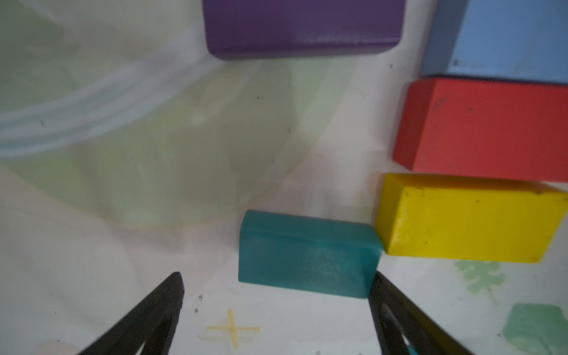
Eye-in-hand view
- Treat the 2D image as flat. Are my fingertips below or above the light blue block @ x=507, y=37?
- The fingertips appear below the light blue block @ x=507, y=37 in the 2D image.
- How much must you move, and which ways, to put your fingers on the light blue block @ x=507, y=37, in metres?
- Estimate: 0.068 metres right, 0.095 metres up and 0.007 metres forward.
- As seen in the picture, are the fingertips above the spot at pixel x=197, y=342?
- Yes.
